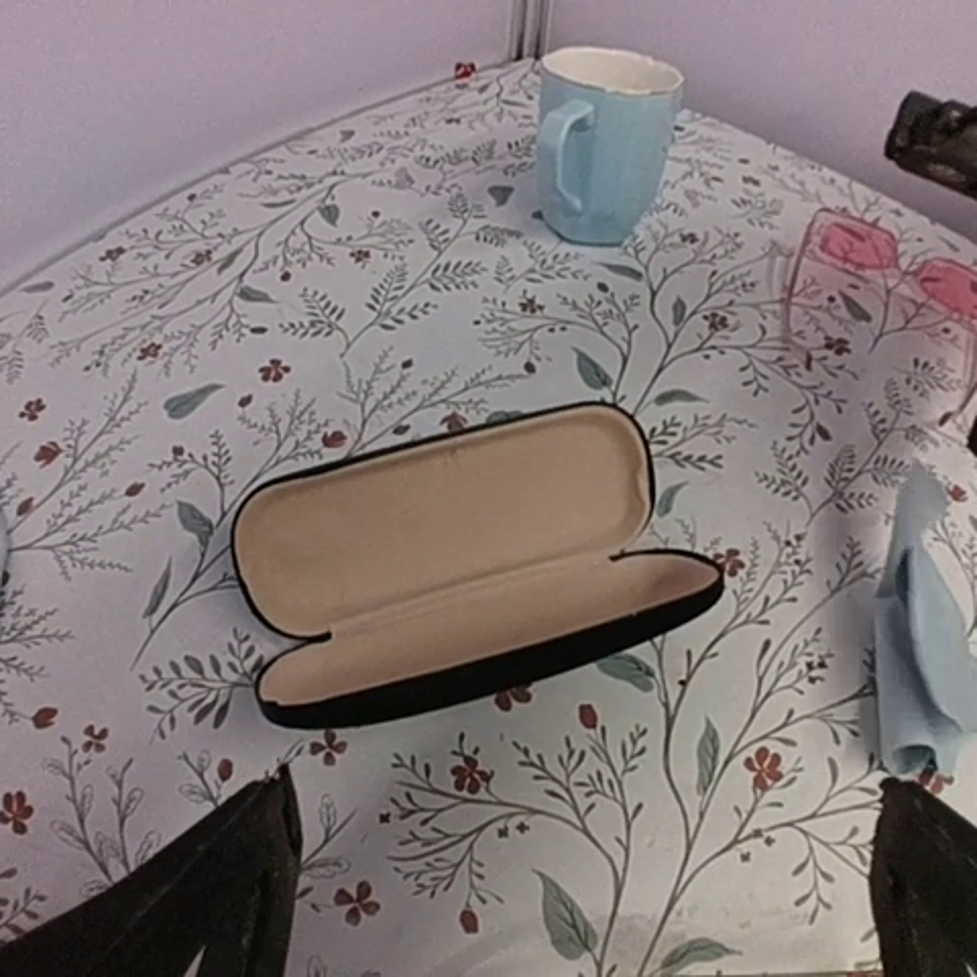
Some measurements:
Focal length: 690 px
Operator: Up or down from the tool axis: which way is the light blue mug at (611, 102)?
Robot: up
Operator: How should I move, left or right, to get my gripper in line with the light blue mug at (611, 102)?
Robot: right
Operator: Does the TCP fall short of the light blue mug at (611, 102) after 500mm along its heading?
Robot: no
